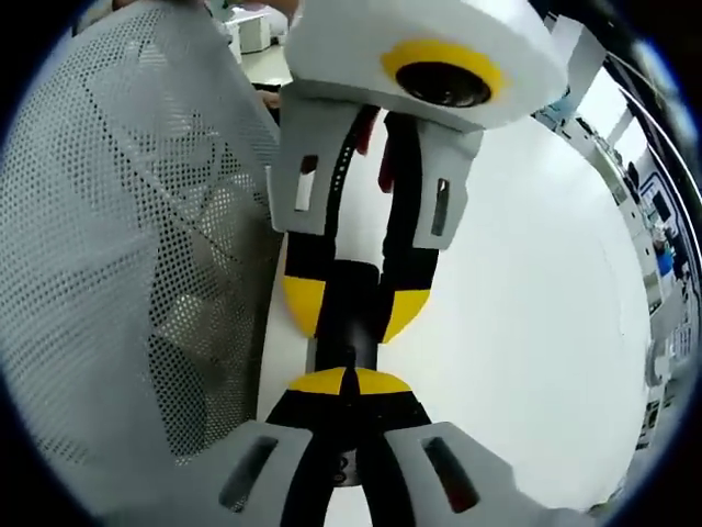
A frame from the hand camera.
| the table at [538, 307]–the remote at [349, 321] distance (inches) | 8.0 |
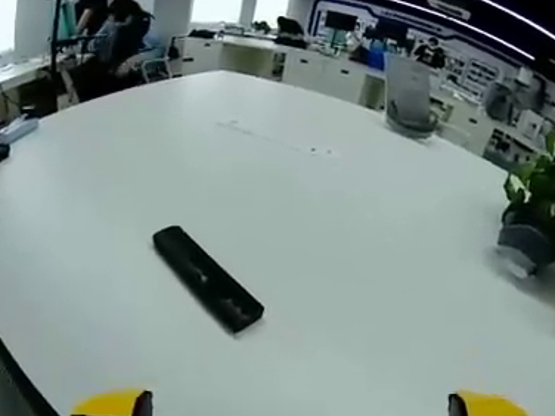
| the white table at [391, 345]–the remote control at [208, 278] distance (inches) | 7.6 |
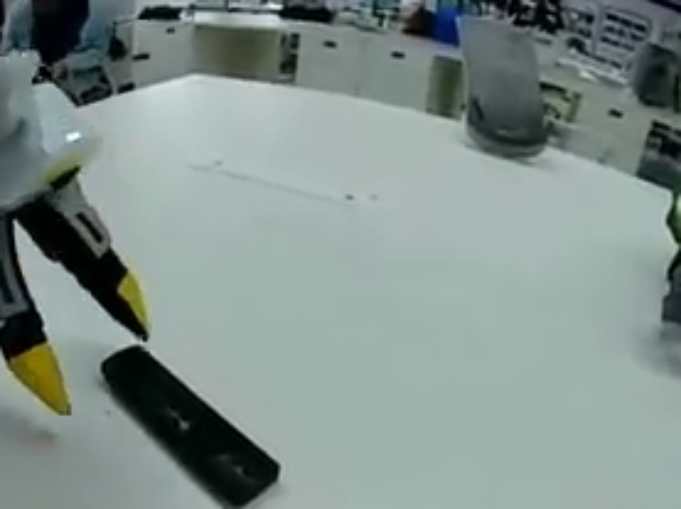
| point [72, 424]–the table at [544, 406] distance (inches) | 13.5 |
